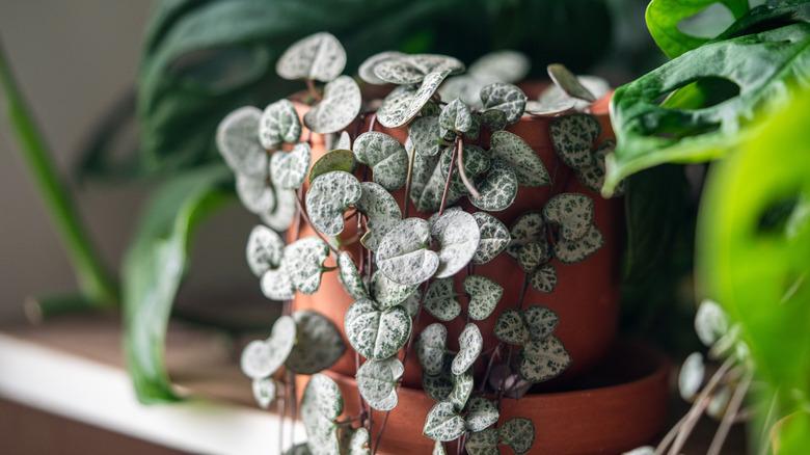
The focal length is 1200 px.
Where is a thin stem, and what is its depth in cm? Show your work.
Position in the image: (463, 169)
Endpoints: (456, 137), (474, 197)
Apparent size = sqrt((474 - 456)**2 + (197 - 137)**2) = 63 px
Physical size ~ 1.7 cm
Distance from the camera = focal length * physical size / apparent size = 1200 * 1.7 / 63 = 32.4 cm
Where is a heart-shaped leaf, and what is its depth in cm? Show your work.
Position in the image: (408, 100)
Endpoints: (379, 122), (448, 71)
Apparent size = sqrt((448 - 379)**2 + (122 - 71)**2) = 86 px
Physical size ~ 2.4 cm
Distance from the camera = focal length * physical size / apparent size = 1200 * 2.4 / 86 = 33.5 cm
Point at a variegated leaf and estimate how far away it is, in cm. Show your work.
Position in the image: (376, 329)
Endpoints: (345, 322), (408, 336)
Apparent size = sqrt((408 - 345)**2 + (336 - 322)**2) = 65 px
Physical size ~ 1.8 cm
Distance from the camera = focal length * physical size / apparent size = 1200 * 1.8 / 65 = 33.2 cm
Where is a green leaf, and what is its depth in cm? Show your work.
Position in the image: (162, 271)
Endpoints: (139, 398), (195, 169)
Apparent size = sqrt((195 - 139)**2 + (398 - 169)**2) = 236 px
Physical size ~ 8.9 cm
Distance from the camera = focal length * physical size / apparent size = 1200 * 8.9 / 236 = 45.3 cm
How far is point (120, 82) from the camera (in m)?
0.61
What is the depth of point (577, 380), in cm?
38.2
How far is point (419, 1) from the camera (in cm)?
46.3
